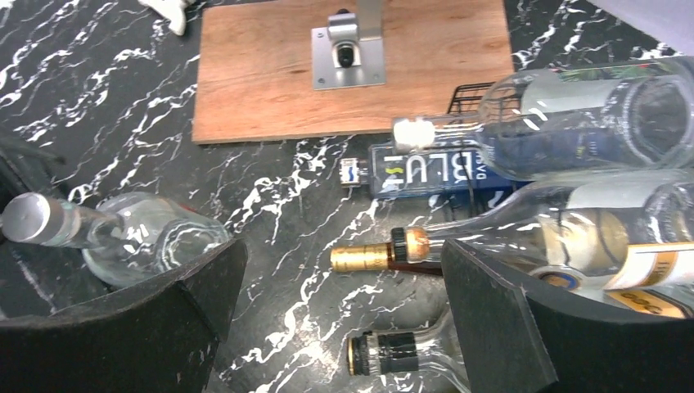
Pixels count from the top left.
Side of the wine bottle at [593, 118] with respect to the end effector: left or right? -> Right.
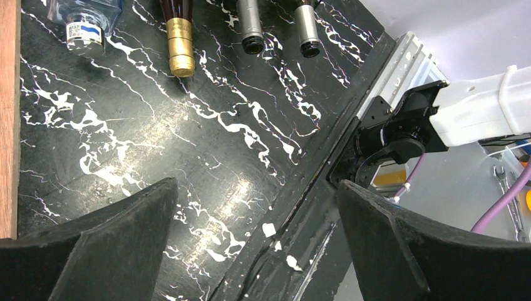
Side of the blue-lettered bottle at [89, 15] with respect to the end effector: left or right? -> Left.
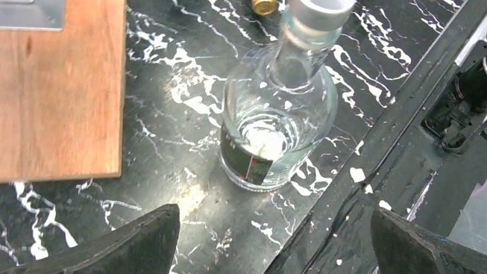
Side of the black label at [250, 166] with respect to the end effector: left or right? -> Left.
